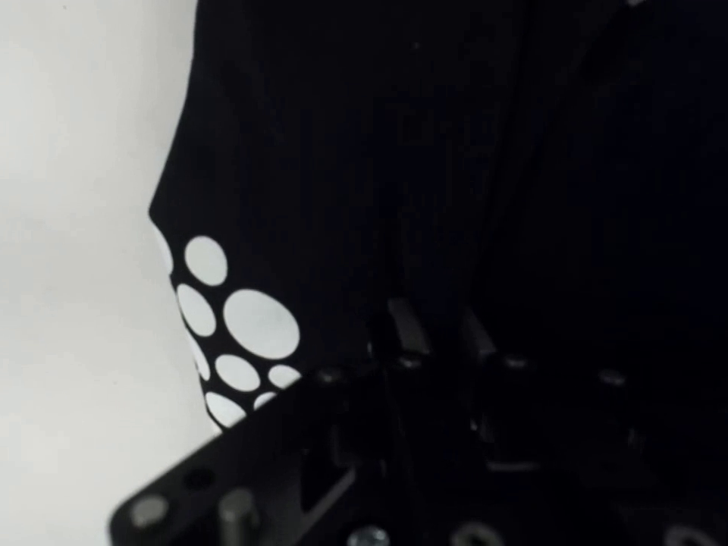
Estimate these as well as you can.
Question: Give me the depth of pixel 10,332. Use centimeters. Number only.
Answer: 29.6

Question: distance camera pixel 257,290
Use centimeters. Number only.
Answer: 19.6

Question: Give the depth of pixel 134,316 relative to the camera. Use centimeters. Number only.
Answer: 27.3

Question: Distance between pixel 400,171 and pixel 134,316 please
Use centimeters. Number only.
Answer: 17.2

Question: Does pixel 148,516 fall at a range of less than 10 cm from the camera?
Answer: yep

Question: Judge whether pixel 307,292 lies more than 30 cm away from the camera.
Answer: nope

